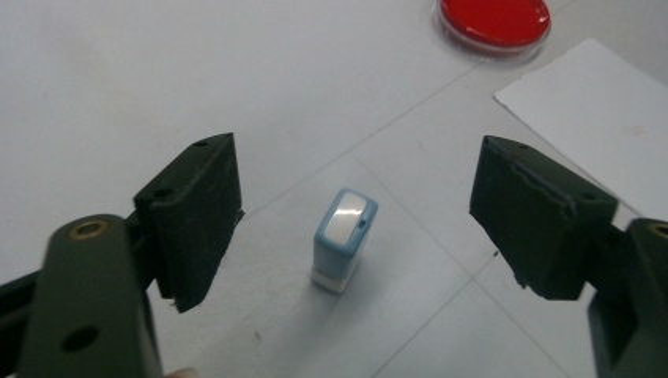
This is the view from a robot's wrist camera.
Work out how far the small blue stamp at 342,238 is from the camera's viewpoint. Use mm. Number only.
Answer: 106
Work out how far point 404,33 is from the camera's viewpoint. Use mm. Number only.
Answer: 239
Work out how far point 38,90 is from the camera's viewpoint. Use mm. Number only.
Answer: 200
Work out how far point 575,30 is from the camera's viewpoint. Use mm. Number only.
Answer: 251
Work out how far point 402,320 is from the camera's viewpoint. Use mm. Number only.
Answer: 152
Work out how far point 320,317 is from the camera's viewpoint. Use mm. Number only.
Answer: 150
